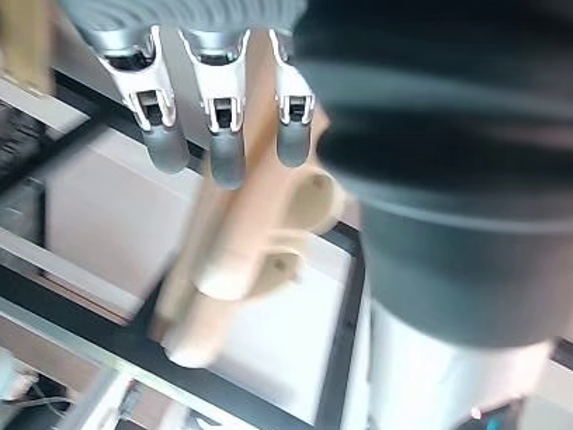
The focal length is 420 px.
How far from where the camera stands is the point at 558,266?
0.177 feet

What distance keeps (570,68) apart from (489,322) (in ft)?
0.105

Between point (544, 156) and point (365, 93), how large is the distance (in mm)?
20

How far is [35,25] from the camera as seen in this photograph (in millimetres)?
436

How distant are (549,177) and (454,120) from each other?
1.2 centimetres

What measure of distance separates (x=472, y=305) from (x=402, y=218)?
0.050 ft

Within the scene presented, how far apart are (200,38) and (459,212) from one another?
73 mm

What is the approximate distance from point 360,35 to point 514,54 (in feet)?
0.050

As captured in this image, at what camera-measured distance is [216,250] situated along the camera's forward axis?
24.8 centimetres

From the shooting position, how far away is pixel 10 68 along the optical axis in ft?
1.520

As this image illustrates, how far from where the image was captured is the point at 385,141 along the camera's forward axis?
52 millimetres

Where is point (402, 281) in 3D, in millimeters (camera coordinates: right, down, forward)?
(17, 10, 61)

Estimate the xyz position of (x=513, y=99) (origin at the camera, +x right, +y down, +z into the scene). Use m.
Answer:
(0.023, -0.012, 0.046)

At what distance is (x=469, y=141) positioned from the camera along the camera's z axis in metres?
0.049

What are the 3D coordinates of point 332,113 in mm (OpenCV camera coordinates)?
(6, -13, 57)

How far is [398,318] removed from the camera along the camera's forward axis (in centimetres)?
6.5

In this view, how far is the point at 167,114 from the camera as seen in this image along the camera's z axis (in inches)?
5.48

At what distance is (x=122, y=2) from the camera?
0.218 ft
